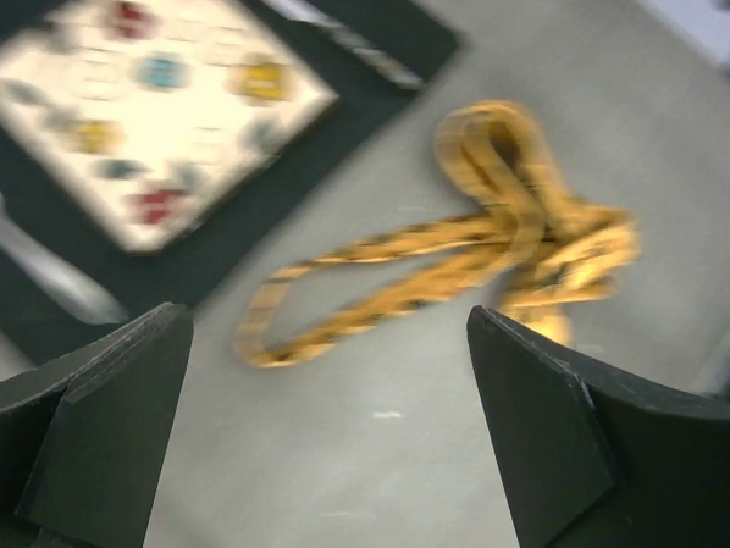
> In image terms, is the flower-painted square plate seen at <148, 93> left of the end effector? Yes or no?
Yes
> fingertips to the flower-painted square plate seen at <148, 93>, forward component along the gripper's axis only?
Approx. 27.9cm.
